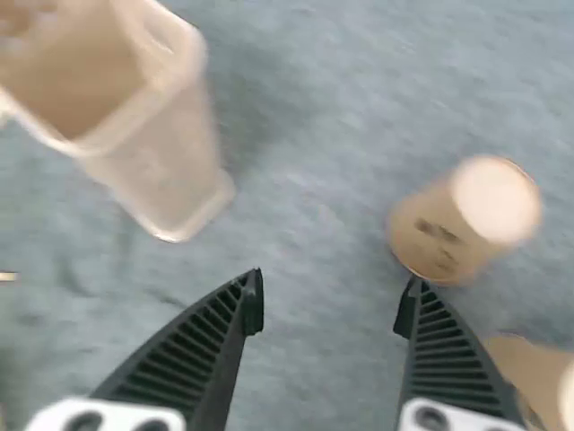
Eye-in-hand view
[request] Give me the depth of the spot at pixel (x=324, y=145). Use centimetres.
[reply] 33.5 cm from the camera.
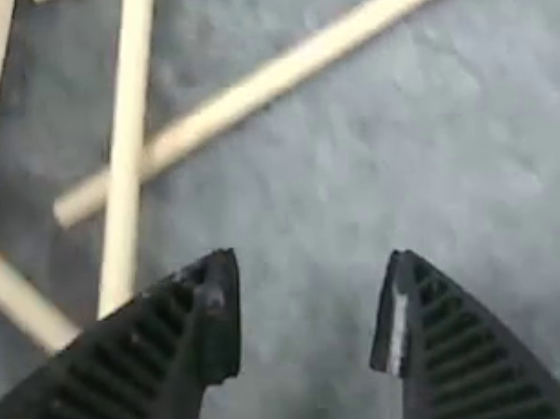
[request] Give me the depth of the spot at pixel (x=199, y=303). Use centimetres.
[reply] 11.9 cm from the camera.
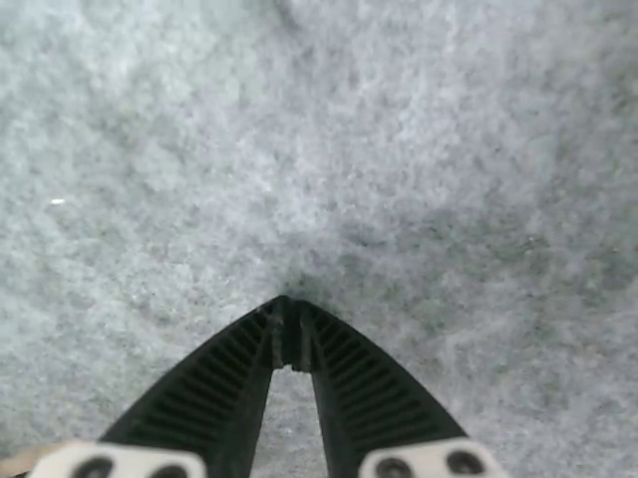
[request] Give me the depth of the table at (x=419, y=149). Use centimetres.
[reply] 10.5 cm from the camera.
